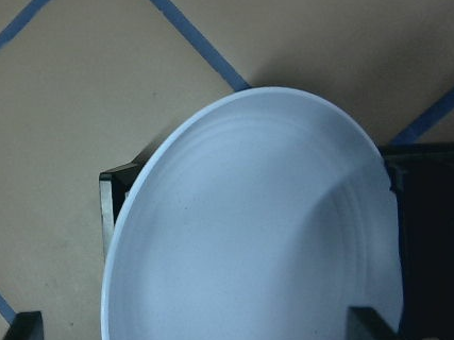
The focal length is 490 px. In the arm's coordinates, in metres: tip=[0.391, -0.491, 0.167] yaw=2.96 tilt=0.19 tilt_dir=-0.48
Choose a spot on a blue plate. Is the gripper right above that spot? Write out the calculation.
Blue plate: at (256, 249)
Spot straight below the gripper: (213, 235)
Offset right in the picture ≈ 0.024 m
Offset up in the picture ≈ -0.010 m
Picture right, in the arm's axes = (cos(yaw), sin(yaw)) = (cos(2.96), sin(2.96)) = (-0.984, 0.181)
Picture up, in the arm's axes = (-sin(yaw), cos(yaw)) = (-0.181, -0.984)
Move = offset right × picture right + offset up × picture up = 0.024 × (-0.984, 0.181) + (-0.010) × (-0.181, -0.984) = (-0.022, 0.014) m
Target = tip + move = (0.391, -0.491) + (-0.022, 0.014) = (0.369, -0.477) m
Distance to move = √((-0.022)² + 0.014²) = 0.026 m
Lined up (within 0.02 m)? 0.026 ≥ 0.02, so no
